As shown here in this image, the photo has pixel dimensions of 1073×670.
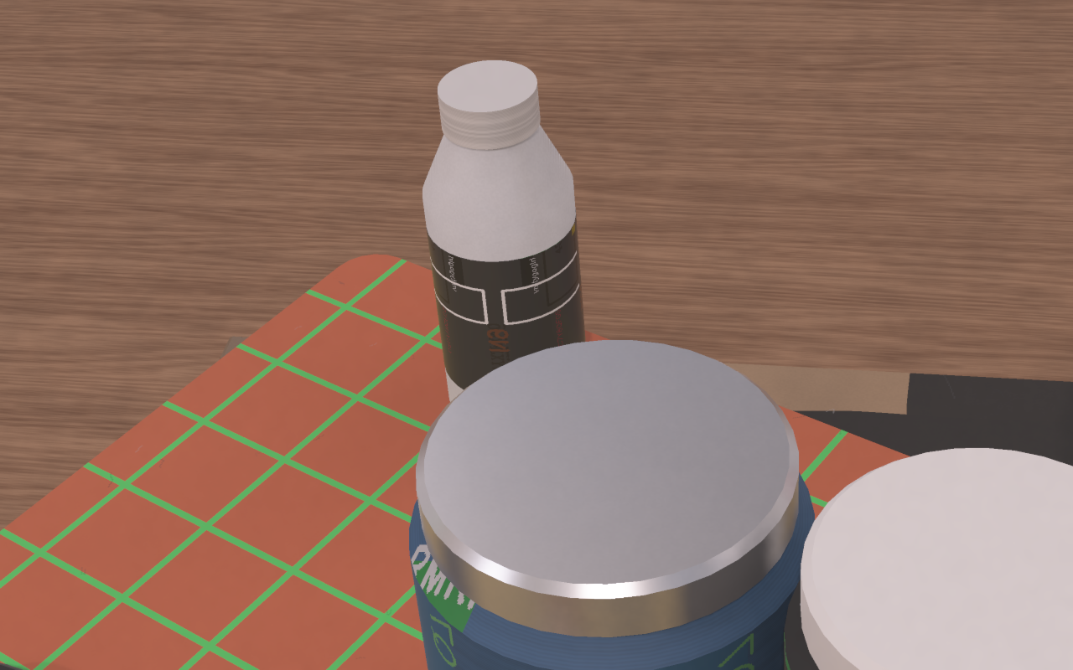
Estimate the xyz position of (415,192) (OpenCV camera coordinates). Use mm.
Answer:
(-133, -157, 2154)

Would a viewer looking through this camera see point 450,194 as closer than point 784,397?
Yes

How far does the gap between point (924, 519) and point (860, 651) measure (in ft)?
0.12

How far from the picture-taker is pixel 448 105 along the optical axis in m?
0.58

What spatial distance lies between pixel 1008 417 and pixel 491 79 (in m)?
0.20

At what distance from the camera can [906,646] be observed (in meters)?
0.35

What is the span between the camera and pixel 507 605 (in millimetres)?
395

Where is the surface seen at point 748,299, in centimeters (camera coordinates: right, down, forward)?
(21.2, -3.6, 195.7)

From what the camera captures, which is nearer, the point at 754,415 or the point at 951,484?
the point at 951,484

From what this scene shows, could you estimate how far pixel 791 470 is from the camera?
16.09 inches

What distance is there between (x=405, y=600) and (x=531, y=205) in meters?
0.12

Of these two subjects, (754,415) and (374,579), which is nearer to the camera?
(754,415)

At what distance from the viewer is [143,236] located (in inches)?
83.67

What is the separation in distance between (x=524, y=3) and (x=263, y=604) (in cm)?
195.5

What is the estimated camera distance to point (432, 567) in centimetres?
41.7

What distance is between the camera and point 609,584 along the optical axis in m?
0.39

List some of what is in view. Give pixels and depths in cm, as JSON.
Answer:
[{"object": "bottle", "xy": [500, 225], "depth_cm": 58.7}]

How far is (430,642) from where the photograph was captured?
1.402ft
